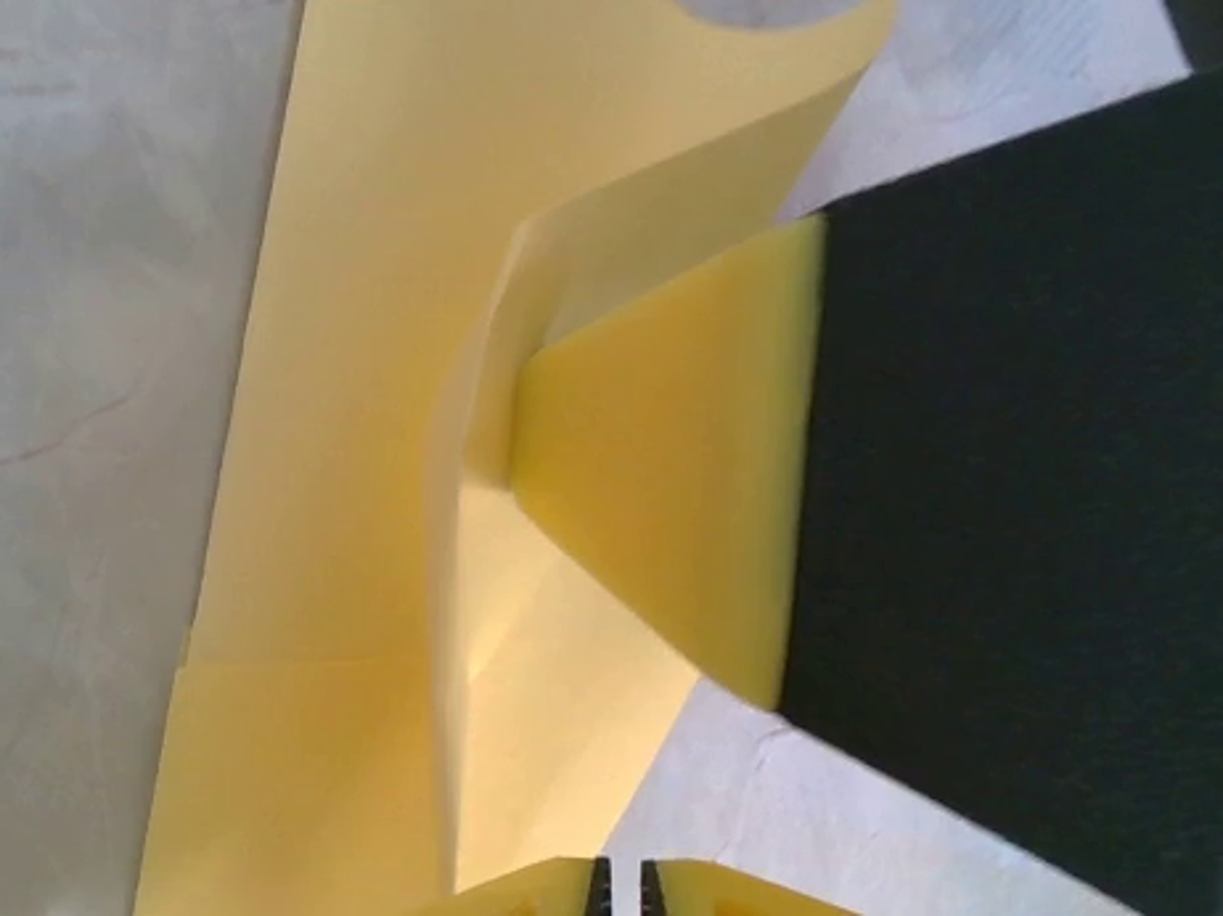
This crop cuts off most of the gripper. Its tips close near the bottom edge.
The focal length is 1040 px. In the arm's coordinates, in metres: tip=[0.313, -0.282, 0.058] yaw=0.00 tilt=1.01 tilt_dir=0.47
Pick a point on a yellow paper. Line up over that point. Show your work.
Yellow paper: at (493, 64)
Where the gripper would land: (334, 823)
Error right in the image ~ 0.023 m
Error up in the image ~ 0.089 m
Image right, in the arm's axes = (cos(yaw), sin(yaw)) = (cos(0.00), sin(0.00)) = (1.000, 0.000)
Image up, in the arm's axes = (-sin(yaw), cos(yaw)) = (0.000, 1.000)
Move = error right * image right + error up * image up = 0.023 * (1.000, 0.000) + 0.089 * (0.000, 1.000) = (0.023, 0.089) m
Goal = tip + move = (0.313, -0.282) + (0.023, 0.089) = (0.336, -0.193) m
Distance to move = sqrt(0.023**2 + 0.089**2) = 0.092 m
Lined up before the move (within 0.02 m)? 0.092 >= 0.02, so no
